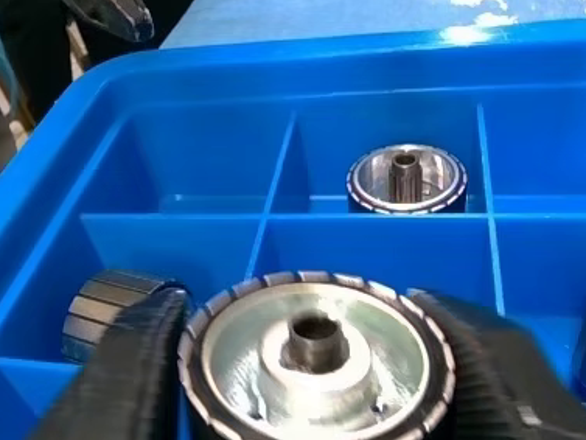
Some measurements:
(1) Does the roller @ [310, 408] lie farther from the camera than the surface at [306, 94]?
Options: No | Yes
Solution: No
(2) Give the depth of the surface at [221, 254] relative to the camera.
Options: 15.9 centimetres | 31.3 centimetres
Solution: 15.9 centimetres
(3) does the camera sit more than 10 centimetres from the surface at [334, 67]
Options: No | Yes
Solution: Yes
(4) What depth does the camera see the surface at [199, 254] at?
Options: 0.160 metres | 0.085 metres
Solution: 0.160 metres
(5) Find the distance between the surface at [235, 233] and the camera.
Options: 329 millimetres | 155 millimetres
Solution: 155 millimetres
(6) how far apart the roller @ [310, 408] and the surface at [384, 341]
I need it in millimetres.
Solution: 16 millimetres.
